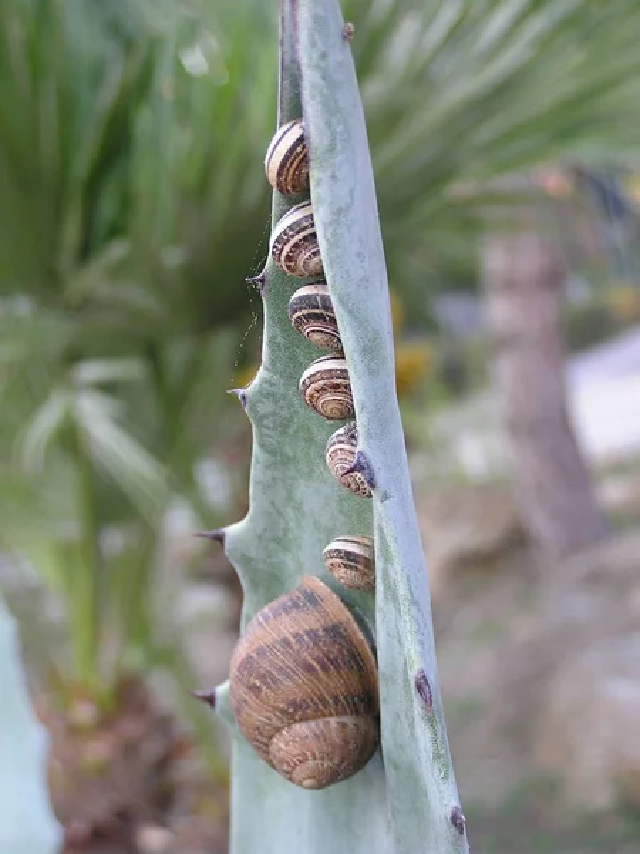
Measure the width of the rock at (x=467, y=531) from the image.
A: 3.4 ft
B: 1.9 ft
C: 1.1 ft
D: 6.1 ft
C

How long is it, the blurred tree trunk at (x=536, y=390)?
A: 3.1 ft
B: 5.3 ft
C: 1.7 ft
A

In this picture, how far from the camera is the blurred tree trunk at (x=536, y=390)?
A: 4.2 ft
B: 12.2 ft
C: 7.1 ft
B

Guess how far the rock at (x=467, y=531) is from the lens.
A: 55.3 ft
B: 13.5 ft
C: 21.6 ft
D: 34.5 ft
B

